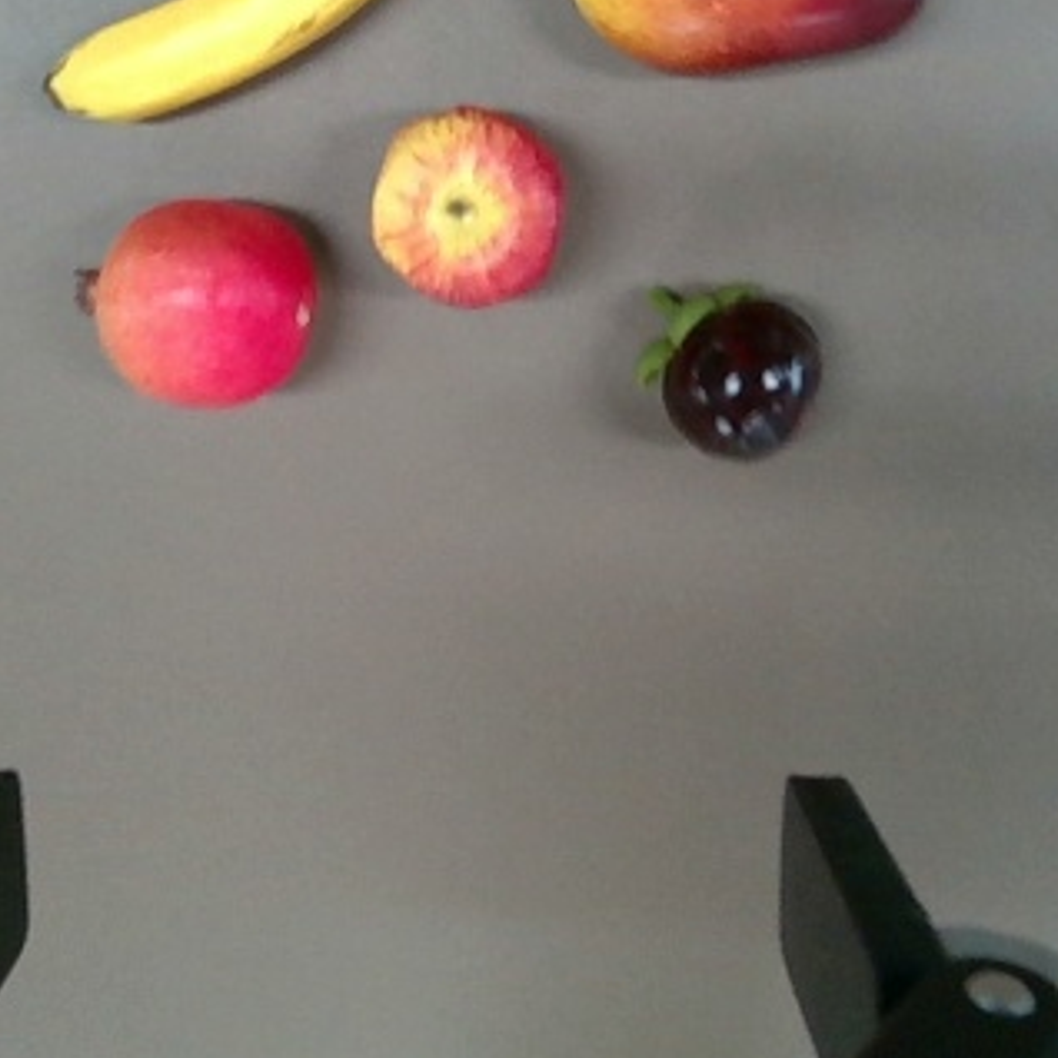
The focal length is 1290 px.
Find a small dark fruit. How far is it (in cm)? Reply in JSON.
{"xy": [733, 360], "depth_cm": 45.9}
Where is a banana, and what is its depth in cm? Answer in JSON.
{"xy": [241, 24], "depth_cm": 45.6}
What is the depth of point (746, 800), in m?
0.547
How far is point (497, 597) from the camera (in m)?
0.535
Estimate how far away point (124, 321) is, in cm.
45.3
